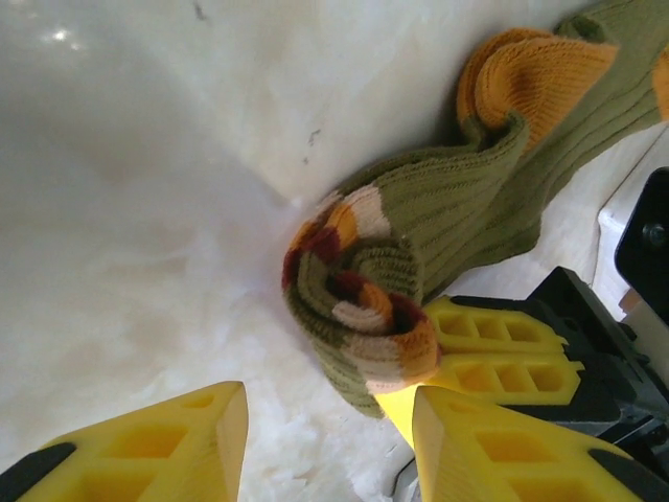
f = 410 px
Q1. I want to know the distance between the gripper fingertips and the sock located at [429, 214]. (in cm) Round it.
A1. 6 centimeters

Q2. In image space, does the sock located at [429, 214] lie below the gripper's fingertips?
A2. no

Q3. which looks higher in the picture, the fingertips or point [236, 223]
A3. point [236, 223]

